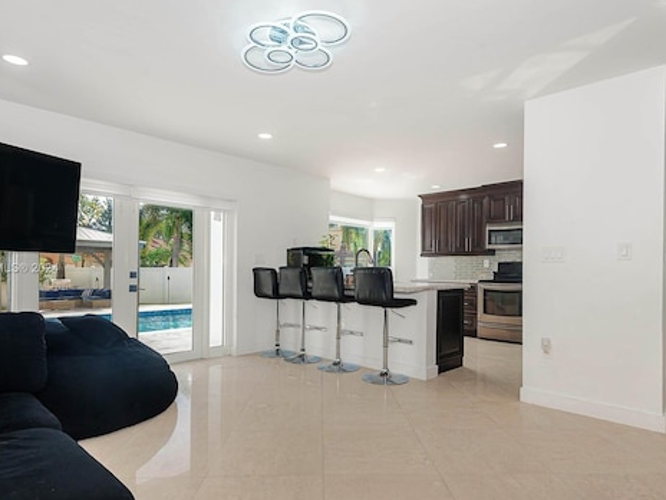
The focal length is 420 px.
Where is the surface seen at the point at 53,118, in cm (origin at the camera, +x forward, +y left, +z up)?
(395, 257, 120)

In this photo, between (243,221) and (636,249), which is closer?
(636,249)

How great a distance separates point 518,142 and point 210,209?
3688 mm

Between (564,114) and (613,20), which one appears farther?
(564,114)

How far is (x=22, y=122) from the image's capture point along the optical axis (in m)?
3.77

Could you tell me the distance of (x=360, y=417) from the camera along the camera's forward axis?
3.16 metres

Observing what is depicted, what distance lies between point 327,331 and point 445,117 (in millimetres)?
2827

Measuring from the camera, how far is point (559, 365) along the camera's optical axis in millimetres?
3366

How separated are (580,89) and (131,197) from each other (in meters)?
4.31

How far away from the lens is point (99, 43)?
274 cm

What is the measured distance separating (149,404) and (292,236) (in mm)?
3408

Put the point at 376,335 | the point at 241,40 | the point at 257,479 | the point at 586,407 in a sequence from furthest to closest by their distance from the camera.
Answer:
1. the point at 376,335
2. the point at 586,407
3. the point at 241,40
4. the point at 257,479

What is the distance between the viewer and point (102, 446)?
2634mm

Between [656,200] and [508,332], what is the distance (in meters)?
3.69

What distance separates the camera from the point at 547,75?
312 cm

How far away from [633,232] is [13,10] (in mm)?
4184

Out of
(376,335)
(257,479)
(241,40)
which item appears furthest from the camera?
(376,335)

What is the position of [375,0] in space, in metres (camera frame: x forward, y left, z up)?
(2.26, -0.22, 1.29)

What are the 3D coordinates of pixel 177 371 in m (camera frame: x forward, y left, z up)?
(4.51, 1.68, -1.32)

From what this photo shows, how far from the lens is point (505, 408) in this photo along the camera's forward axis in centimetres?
337

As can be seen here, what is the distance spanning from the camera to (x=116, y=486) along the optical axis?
1.39m

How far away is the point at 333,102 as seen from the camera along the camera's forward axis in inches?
142

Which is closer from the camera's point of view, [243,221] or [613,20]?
[613,20]
